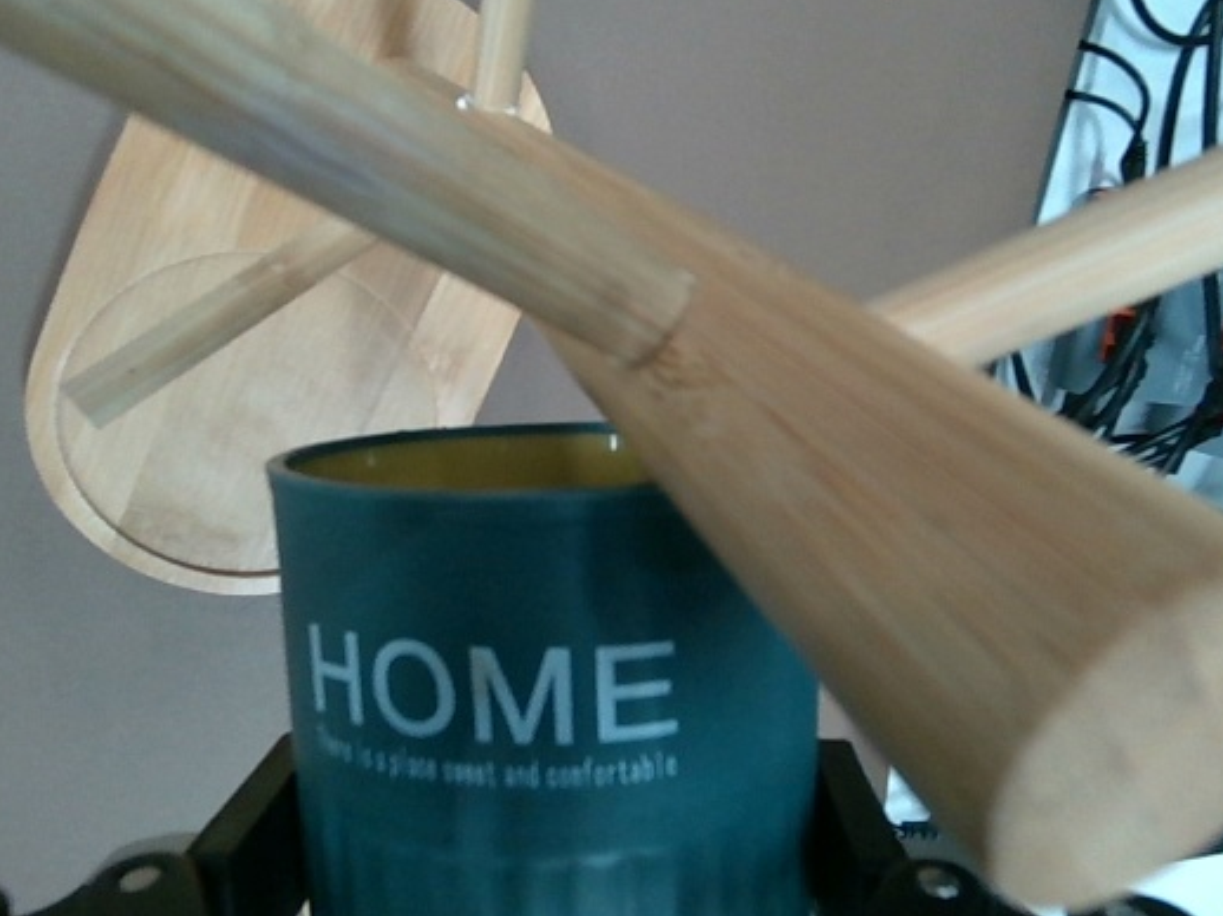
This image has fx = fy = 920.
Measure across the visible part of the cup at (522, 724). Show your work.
Real size ≈ 6.7 cm
Edges: (292, 740), (815, 704)
Size in pixels = √((815 - 292)² + (740 - 704)²) = 524 px
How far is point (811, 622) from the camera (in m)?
0.061
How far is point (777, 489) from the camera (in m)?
0.063
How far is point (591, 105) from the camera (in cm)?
31.2
